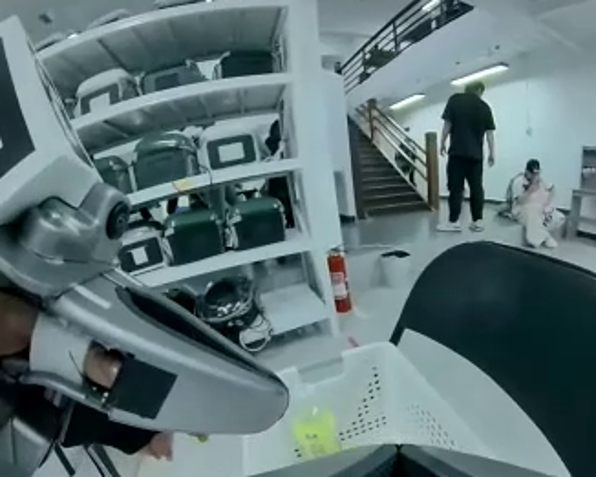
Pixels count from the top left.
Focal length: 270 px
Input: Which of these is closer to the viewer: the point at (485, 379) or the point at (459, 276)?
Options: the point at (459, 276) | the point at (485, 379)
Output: the point at (485, 379)
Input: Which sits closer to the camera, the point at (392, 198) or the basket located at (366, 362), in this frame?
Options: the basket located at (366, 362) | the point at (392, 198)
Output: the basket located at (366, 362)
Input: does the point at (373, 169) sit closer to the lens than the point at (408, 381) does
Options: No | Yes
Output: No
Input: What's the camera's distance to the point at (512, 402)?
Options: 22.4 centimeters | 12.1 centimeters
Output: 22.4 centimeters
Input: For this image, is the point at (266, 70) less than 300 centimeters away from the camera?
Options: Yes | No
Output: Yes
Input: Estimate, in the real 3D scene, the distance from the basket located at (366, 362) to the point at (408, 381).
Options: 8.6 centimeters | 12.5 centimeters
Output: 8.6 centimeters
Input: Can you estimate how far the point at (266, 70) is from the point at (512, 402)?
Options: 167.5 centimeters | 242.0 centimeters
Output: 167.5 centimeters
